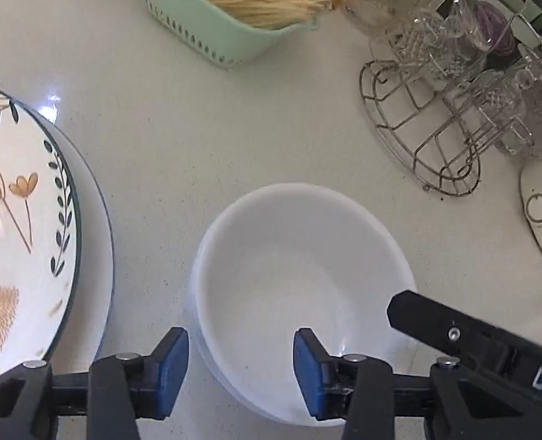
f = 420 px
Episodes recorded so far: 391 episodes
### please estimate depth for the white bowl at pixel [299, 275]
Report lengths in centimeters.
21.6

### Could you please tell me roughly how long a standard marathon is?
About 42.2 kilometres

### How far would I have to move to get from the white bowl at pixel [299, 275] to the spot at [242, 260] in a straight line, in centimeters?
3.3

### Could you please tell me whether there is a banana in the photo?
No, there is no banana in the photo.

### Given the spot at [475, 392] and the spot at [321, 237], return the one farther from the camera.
spot at [321, 237]

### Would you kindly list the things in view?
In view are a white bowl, stacked plates with a floral pattern, a pale green container holding thin tan sticks or strands, a wire rack with clear glassware, and black gripper parts.

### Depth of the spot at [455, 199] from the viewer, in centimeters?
38.9

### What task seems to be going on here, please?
The gripper seems to be reaching for something on the table, though the exact task isn't clear.

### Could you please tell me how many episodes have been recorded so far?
So far, 391 episodes have been recorded.

